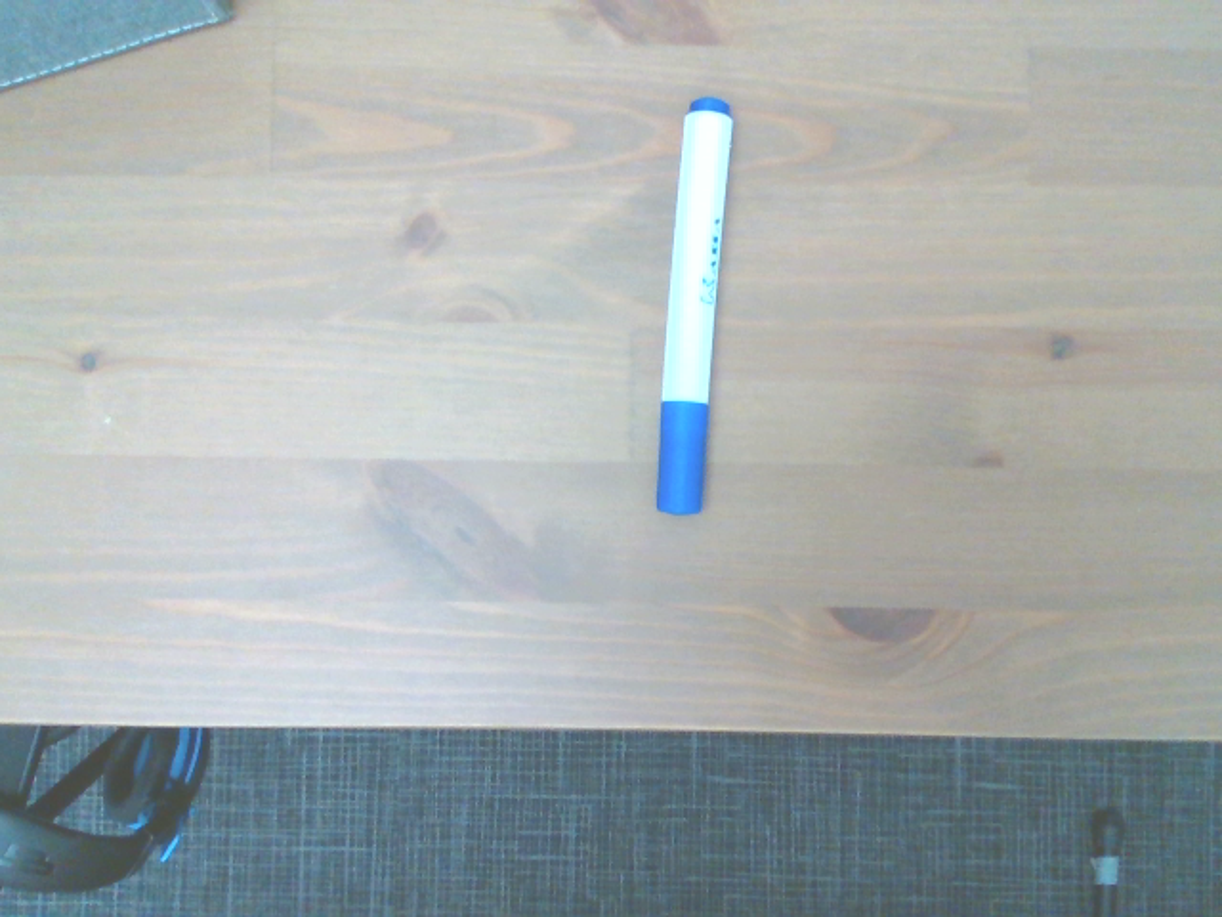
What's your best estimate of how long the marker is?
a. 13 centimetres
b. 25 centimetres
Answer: a.
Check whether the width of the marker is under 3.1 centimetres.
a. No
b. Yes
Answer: b.
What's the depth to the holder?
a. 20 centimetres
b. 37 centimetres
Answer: b.
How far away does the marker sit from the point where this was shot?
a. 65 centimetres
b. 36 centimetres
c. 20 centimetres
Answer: b.
